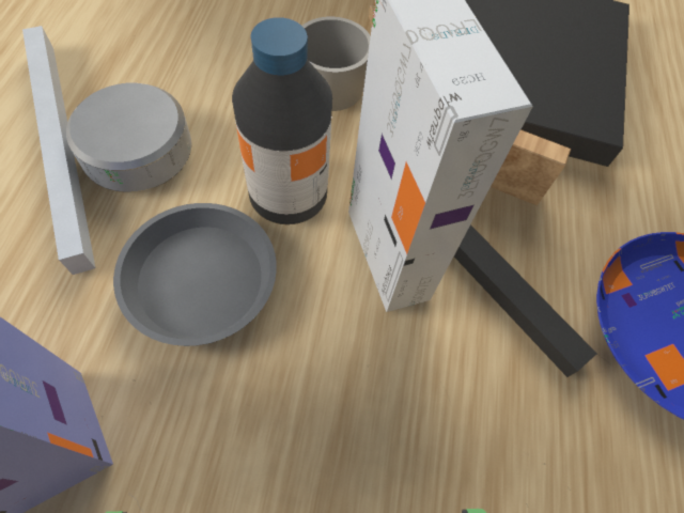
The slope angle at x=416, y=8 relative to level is 0°.
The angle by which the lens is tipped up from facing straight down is 28°.
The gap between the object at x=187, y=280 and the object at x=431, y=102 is 64 mm.
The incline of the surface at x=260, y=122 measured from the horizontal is 58°.
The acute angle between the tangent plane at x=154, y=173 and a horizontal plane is 90°.
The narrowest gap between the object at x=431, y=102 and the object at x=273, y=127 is 20 mm.
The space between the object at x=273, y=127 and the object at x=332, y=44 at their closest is 56 mm.
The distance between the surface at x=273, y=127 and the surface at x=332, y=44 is 191 mm.
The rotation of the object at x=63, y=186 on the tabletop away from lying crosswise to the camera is 69°.
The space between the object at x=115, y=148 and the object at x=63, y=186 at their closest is 5 mm.
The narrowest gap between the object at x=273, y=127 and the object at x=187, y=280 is 13 mm.
